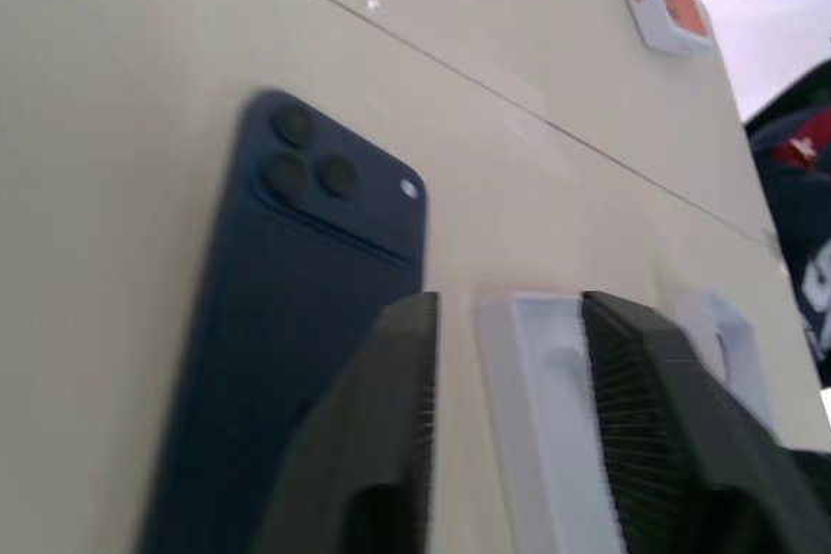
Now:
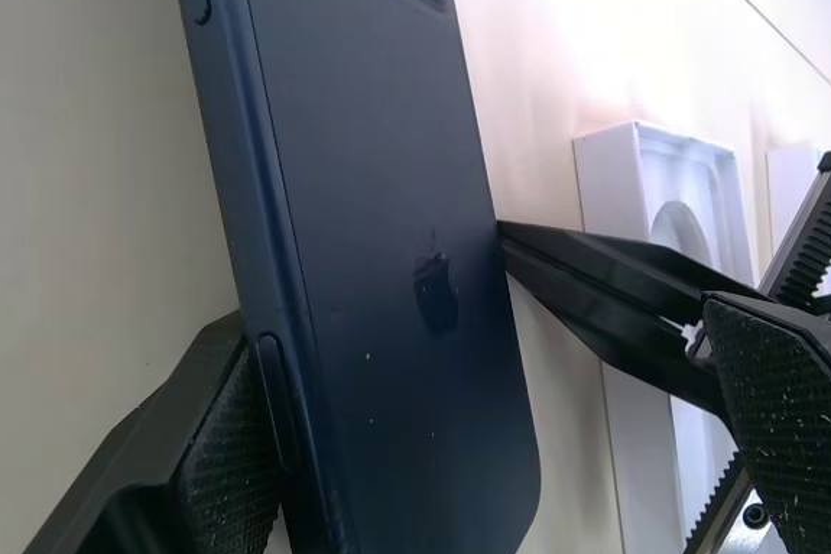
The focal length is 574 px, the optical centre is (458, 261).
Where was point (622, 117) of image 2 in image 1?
[530, 277]
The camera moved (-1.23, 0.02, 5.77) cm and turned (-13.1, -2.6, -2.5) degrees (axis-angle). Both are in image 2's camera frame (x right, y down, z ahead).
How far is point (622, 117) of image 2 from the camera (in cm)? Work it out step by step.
Same point in image 1: (530, 277)
Lens distortion: small
Without the rotation = (530, 277) rotated by (13.1, 2.6, 2.5) degrees = (561, 148)
Parallax in x = 561 - 622 = -61 px
Pixels from centre = 561 - 458 = 103 px
Depth = (focal length * move right - pixels from centre * move ahead) / parallax = (574 * (-1.23) - 103 * 5.77) / (-61) = (-706.02 - 594.31) / (-61) = -1300.33 / (-61) = 21.3 cm
